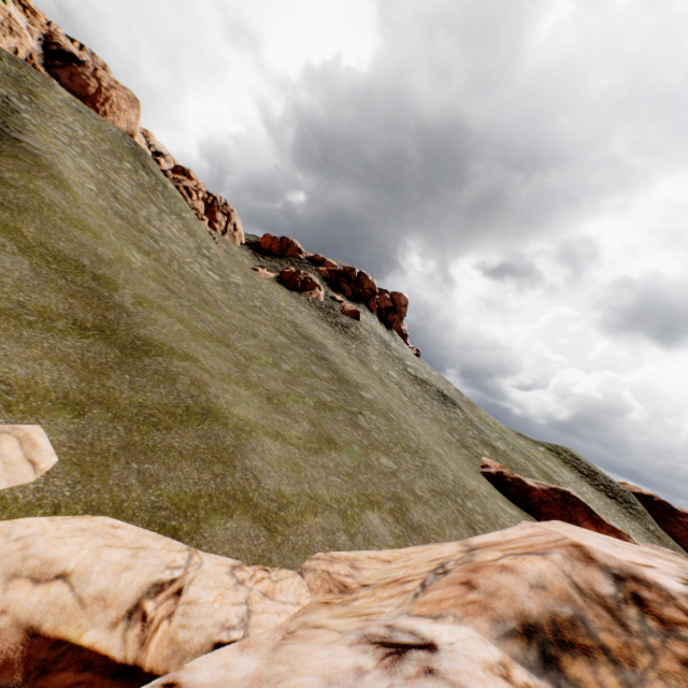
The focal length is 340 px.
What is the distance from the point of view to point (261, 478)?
9945 millimetres

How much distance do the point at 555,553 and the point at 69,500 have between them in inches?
346

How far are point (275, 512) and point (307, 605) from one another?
2.79 m

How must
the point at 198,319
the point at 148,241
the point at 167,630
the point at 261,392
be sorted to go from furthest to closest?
1. the point at 148,241
2. the point at 198,319
3. the point at 261,392
4. the point at 167,630

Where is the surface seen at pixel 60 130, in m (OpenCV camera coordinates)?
(-19.47, -14.66, 23.64)

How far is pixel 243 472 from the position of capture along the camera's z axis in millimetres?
9672

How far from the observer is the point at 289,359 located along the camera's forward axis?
2138 cm

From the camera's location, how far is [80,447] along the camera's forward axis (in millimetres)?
7566

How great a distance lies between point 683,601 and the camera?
4906mm

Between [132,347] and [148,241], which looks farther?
[148,241]

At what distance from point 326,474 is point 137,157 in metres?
36.5

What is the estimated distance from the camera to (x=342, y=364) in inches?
1054

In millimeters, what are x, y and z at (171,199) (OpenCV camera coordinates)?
(-16552, -13870, 33000)

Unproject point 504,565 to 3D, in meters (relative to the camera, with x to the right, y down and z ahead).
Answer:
(2.76, 3.81, 5.90)

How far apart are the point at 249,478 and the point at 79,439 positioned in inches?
164

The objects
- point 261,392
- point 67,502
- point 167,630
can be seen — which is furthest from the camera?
point 261,392

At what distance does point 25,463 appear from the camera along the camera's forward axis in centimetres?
645

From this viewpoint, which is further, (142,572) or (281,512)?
(281,512)

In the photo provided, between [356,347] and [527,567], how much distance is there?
3159 cm

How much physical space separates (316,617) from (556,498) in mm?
29000

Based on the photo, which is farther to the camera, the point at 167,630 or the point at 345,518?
the point at 345,518

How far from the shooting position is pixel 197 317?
1706 cm

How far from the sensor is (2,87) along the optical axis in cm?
2214
